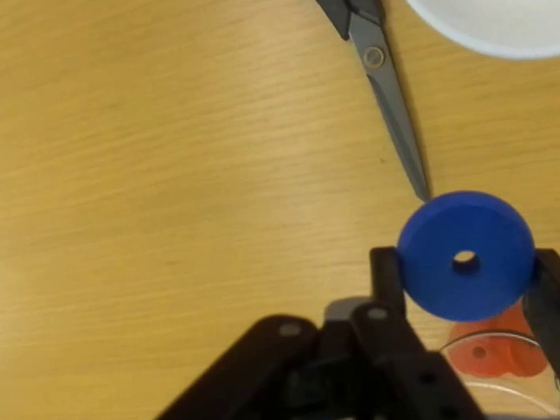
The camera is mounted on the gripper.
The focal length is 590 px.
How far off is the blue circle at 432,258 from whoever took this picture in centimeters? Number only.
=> 15.0
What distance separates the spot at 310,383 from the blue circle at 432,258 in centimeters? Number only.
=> 5.3
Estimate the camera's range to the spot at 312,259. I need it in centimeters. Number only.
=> 35.7
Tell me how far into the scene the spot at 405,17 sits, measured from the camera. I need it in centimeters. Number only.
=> 28.1
